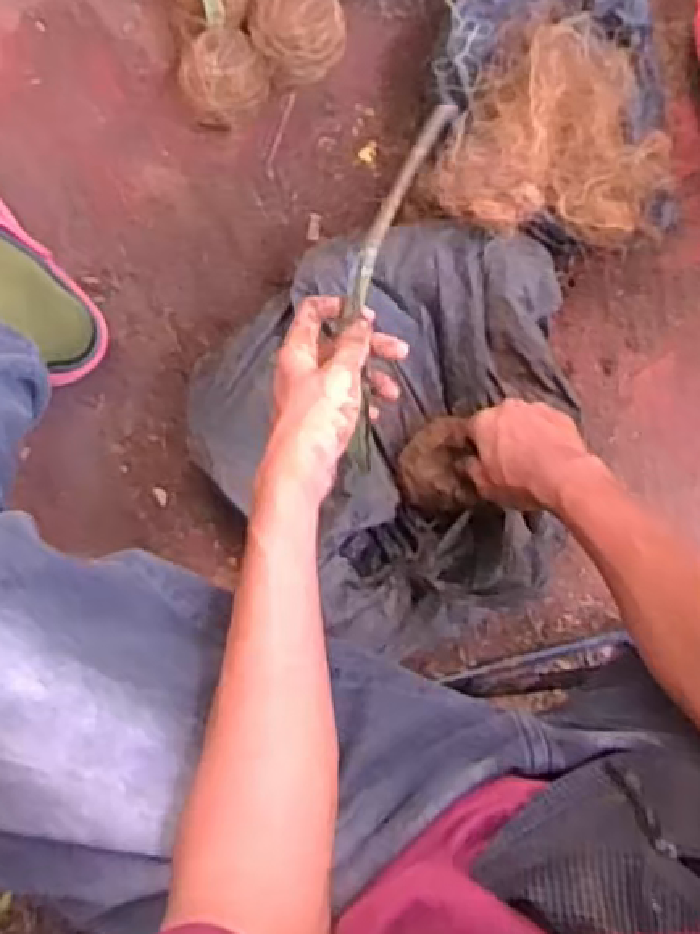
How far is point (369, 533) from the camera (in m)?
0.791
